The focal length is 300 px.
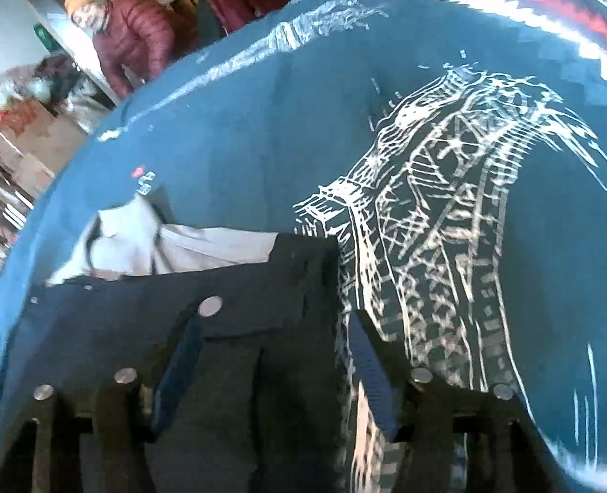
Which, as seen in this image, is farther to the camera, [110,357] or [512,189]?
[110,357]

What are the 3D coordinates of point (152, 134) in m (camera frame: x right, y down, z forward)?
(-0.260, -0.199, 0.443)

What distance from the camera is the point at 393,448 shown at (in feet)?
0.316

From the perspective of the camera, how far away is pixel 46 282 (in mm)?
330

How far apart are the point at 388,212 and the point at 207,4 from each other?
1.433 m

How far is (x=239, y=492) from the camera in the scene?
0.341 ft

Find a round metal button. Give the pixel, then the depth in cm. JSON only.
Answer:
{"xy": [211, 306], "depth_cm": 17.7}

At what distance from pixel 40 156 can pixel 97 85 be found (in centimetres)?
86.0

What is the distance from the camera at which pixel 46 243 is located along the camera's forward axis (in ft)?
1.368

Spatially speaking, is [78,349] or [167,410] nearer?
[167,410]

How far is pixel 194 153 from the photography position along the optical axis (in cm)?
31.7

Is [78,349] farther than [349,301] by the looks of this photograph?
Yes

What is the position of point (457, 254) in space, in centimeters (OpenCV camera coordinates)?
(7.1, 0.4, 12.3)

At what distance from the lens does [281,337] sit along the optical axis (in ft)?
0.491

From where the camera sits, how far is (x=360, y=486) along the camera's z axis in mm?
92

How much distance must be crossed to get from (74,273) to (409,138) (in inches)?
15.23

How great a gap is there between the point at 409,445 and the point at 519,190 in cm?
12.6

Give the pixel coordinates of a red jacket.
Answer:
(131, 41)

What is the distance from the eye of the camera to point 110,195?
14.79 inches
